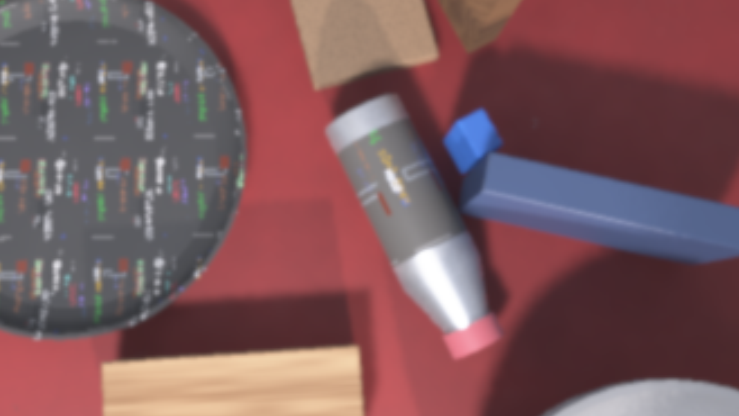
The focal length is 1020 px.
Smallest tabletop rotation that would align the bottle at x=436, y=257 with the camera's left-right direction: 64°
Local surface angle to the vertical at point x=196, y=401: 90°
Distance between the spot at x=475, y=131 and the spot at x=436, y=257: 7 centimetres
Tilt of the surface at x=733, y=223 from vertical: 90°
